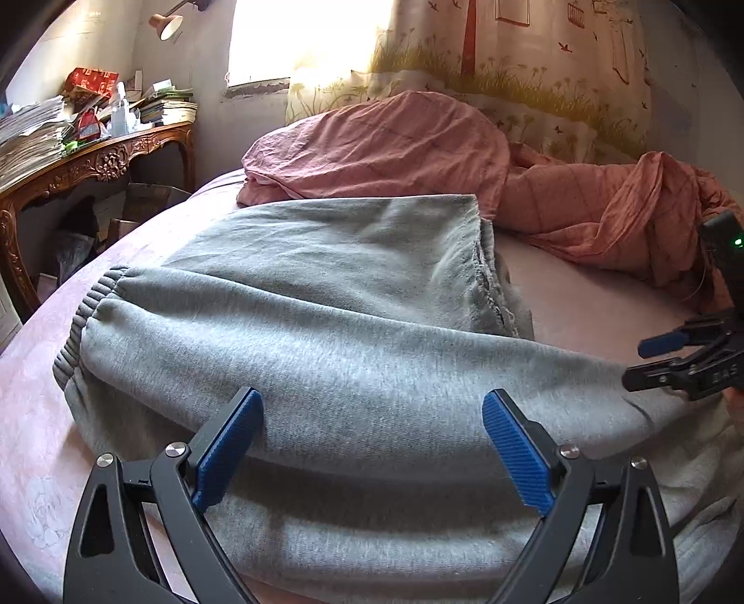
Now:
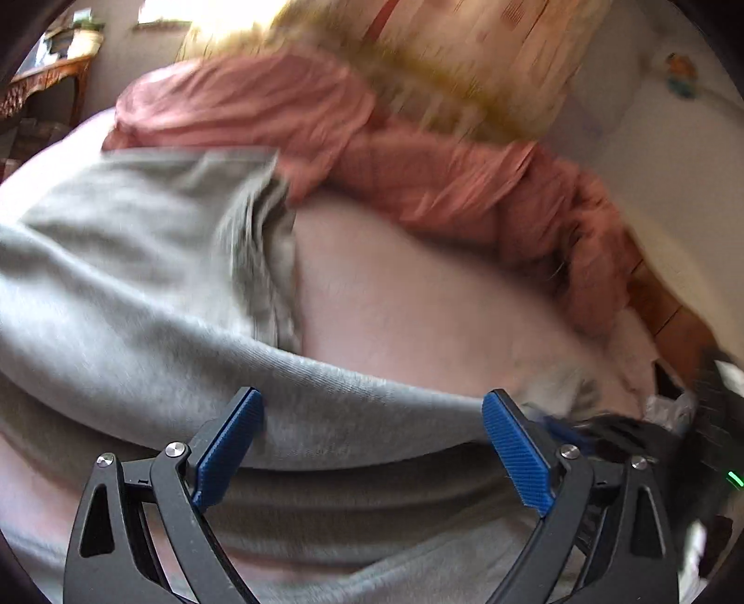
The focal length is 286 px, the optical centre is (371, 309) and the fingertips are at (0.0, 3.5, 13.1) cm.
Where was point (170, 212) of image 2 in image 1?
[372, 256]
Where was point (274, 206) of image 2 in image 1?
[491, 245]
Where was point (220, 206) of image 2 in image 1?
[427, 248]
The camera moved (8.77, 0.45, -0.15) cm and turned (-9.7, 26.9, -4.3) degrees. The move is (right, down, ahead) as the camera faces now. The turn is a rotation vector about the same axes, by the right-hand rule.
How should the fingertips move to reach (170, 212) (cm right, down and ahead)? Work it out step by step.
In image 1: (372, 256)
Lens distortion: too large to triangulate
Estimated depth ~ 20.5 cm
Right of the camera ~ -18.7 cm
Down from the camera ~ -9.1 cm
Offset = (right, down, depth) - fingertips = (-18.7, -9.1, 20.5) - (0.0, 3.5, 13.1) = (-18.7, -12.6, 7.4) cm
Would closing now pinch that exact spot? no
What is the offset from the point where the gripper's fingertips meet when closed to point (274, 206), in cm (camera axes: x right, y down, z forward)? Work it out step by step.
In image 1: (491, 245)
Lens distortion: too large to triangulate
Estimated depth ~ 24.0 cm
Right of the camera ~ -8.9 cm
Down from the camera ~ -9.5 cm
Offset = (right, down, depth) - fingertips = (-8.9, -9.5, 24.0) - (0.0, 3.5, 13.1) = (-8.9, -13.0, 10.9) cm
Would closing now pinch that exact spot? no
